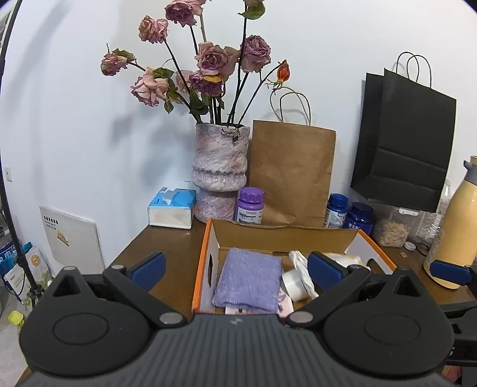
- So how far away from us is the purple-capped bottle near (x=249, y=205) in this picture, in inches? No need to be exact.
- 19 in.
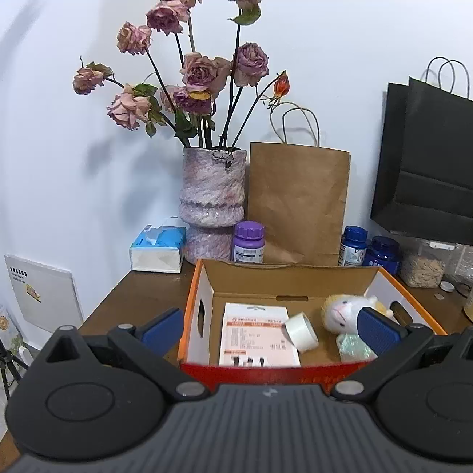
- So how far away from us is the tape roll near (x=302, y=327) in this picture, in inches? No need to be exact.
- 13 in.
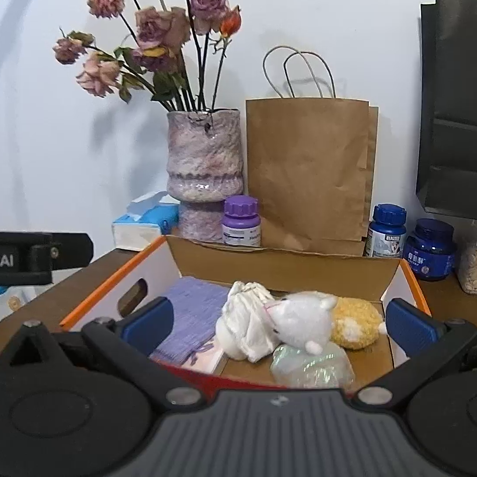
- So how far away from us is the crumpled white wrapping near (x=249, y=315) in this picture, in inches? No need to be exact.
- 12 in.
